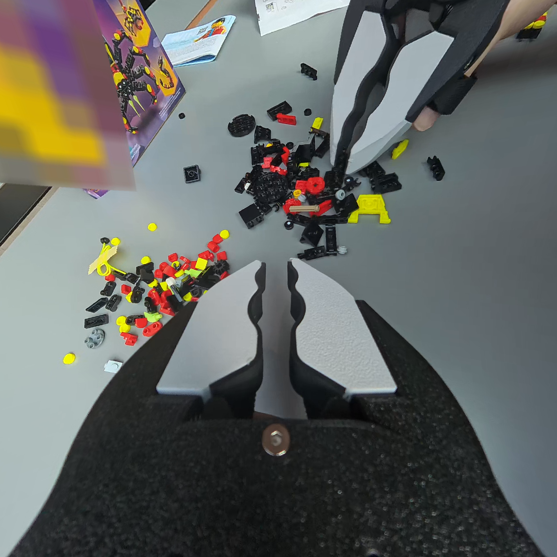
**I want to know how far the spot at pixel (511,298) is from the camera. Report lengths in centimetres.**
14.5 cm.

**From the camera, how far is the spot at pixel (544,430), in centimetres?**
11.9 cm.

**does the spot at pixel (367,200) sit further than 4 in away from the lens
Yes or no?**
Yes.

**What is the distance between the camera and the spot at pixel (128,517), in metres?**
0.039 m.

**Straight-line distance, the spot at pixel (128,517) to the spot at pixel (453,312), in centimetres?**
17.6 cm.

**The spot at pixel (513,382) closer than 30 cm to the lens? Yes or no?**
Yes.

